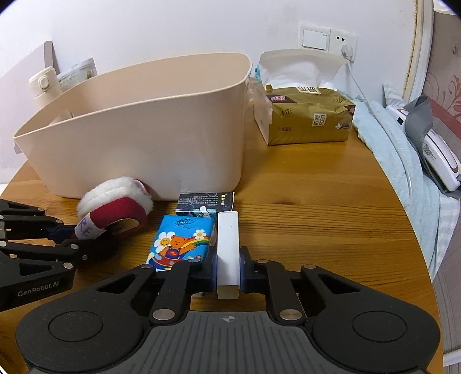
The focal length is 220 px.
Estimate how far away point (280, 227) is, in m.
0.196
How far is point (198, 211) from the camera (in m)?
0.184
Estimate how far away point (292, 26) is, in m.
0.403
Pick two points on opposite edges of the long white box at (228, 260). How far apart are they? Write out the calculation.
Real size ≈ 5.7 cm
Edge pixels: (228, 211), (228, 299)
Size in pixels = 299 − 211 = 88 px
